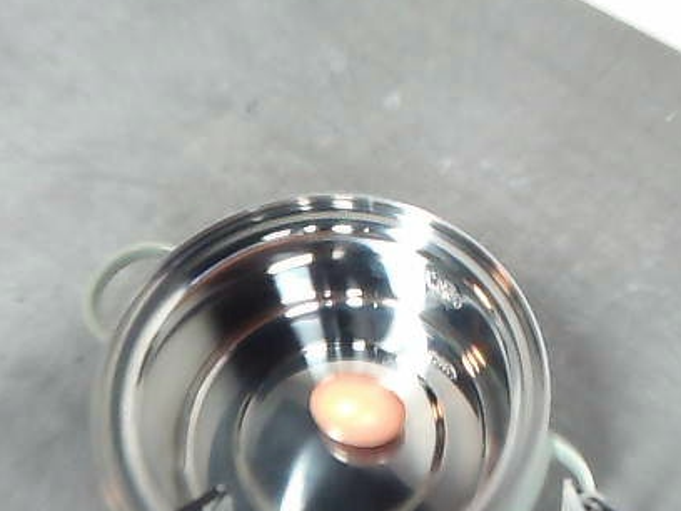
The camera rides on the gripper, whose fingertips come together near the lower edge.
Centering the tool tip on the pot @ (264, 456) calls for a sideways translation of 8.7 cm left.
To line the gripper up with the egg @ (358, 411), it needs to move 3.0 cm left.
The axial distance from the jaws to the egg @ (358, 411) is 27.8 cm.
The remaining forward travel before the fingers are even with the pot @ (264, 456) is 28.5 cm.
